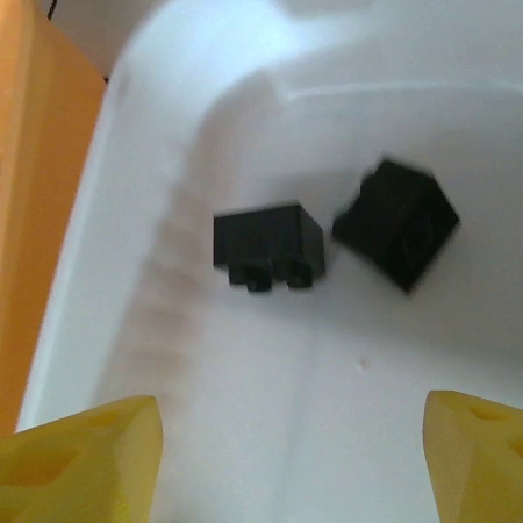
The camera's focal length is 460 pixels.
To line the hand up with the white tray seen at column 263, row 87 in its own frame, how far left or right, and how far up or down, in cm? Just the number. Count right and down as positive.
(-0.9, -4.9)
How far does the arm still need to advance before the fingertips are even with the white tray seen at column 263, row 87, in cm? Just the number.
12.2
